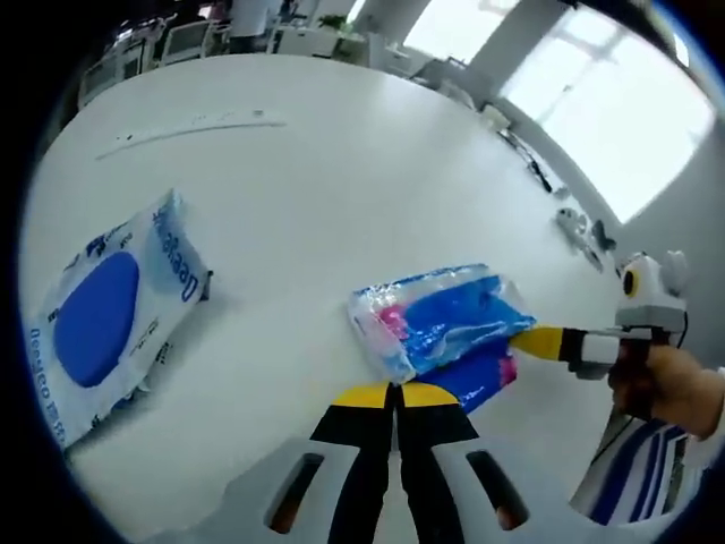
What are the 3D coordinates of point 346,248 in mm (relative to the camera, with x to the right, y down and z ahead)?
(-31, -24, 181)

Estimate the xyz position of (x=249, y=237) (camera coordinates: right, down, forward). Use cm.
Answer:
(-9.8, -3.0, 15.1)

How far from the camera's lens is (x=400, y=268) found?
19.4cm

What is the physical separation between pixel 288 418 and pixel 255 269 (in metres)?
0.096

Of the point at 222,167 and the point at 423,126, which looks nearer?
the point at 222,167

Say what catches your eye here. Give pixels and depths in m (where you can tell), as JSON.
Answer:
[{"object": "wide white desk", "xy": [340, 170], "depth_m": 0.228}, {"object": "long thin white strip", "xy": [193, 122]}]

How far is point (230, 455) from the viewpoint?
0.082 metres

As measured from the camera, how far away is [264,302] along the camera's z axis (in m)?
0.135

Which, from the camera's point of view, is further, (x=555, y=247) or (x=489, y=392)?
(x=555, y=247)

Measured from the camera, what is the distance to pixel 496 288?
0.187 meters

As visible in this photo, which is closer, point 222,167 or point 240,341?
point 240,341

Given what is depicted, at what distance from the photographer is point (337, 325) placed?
0.148m

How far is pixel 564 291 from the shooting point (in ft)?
1.062

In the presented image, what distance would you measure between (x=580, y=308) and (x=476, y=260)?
0.924 ft

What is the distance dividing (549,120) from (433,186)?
2212 millimetres

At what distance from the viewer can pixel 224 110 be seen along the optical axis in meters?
0.211

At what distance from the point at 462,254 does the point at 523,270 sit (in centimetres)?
11.6

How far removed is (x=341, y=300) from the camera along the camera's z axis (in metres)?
0.159
